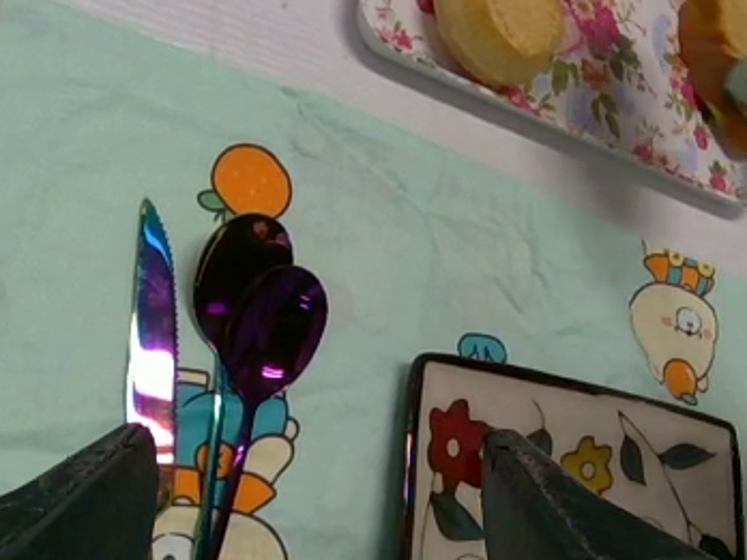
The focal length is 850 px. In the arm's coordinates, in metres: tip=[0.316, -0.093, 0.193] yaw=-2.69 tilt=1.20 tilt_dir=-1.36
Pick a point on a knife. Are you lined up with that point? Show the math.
Knife: pixel (151, 376)
Spot straight below the gripper: (71, 501)
Error right in the image: about 0.025 m
Error up in the image: about 0.047 m
Image right, in the arm's axes = (cos(yaw), sin(yaw)) = (cos(-2.69), sin(-2.69)) = (-0.900, -0.436)
Image up, in the arm's axes = (-sin(yaw), cos(yaw)) = (0.436, -0.900)
Move = error right * image right + error up * image up = 0.025 * (-0.900, -0.436) + 0.047 * (0.436, -0.900) = (-0.002, -0.053) m
New position = tip + move = (0.316, -0.093) + (-0.002, -0.053) = (0.314, -0.146) m
Length of the move = sqrt((-0.002)^2 + (-0.053)^2) = 0.053 m
Lined up (within 0.02 m)? 0.053 >= 0.02, so no
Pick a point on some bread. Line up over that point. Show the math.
Bread: pixel (499, 9)
Spot straight below the gripper: (71, 501)
Error right in the image: about 0.160 m
Error up in the image: about 0.226 m
Image right, in the arm's axes = (cos(yaw), sin(yaw)) = (cos(-2.69), sin(-2.69)) = (-0.900, -0.436)
Image up, in the arm's axes = (-sin(yaw), cos(yaw)) = (0.436, -0.900)
Move = error right * image right + error up * image up = 0.160 * (-0.900, -0.436) + 0.226 * (0.436, -0.900) = (-0.045, -0.273) m
New position = tip + move = (0.316, -0.093) + (-0.045, -0.273) = (0.271, -0.366) m
Length of the move = sqrt((-0.045)^2 + (-0.273)^2) = 0.277 m
Already lined up (within 0.02 m)? 0.277 >= 0.02, so no
